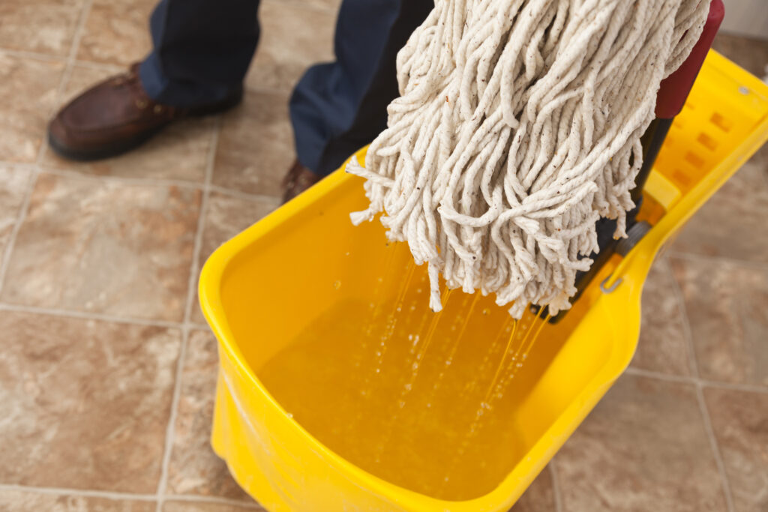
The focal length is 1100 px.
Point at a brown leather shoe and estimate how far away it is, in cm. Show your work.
Pixel: (118, 118)
Endpoints: (49, 134), (242, 90)
Span in pixels = √((242 − 49)² + (134 − 90)²) = 198 px
Physical span ≈ 28.0 cm
Depth = focal length × physical span ÷ span in pixels = 1100 × 28.0 ÷ 198 = 155.6 cm
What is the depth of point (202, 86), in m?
1.574
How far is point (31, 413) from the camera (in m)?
1.328
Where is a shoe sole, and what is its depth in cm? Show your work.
Pixel: (132, 140)
Endpoints: (58, 154), (241, 100)
Span in pixels = √((241 − 58)² + (154 − 100)²) = 191 px
Physical span ≈ 27.0 cm
Depth = focal length × physical span ÷ span in pixels = 1100 × 27.0 ÷ 191 = 155.5 cm
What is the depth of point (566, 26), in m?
0.960
